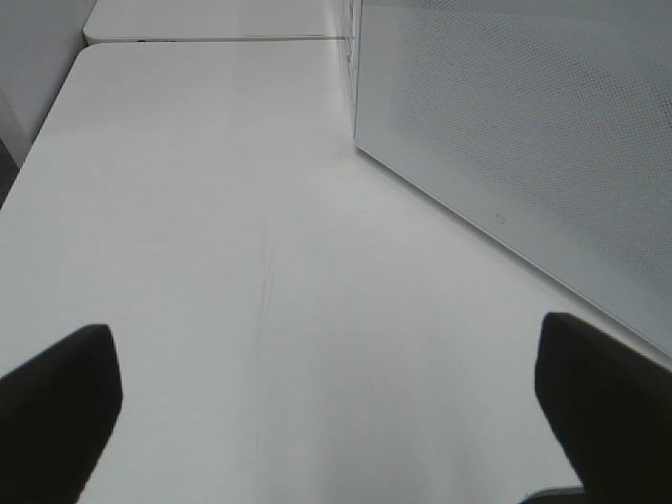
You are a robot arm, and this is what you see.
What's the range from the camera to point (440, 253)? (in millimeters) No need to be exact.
468mm.
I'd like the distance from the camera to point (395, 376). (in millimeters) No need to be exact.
386mm.
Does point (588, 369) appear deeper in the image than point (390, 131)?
No.
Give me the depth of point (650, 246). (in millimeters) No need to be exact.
365mm.
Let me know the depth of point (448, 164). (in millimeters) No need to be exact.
481mm.
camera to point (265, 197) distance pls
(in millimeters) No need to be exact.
523mm.
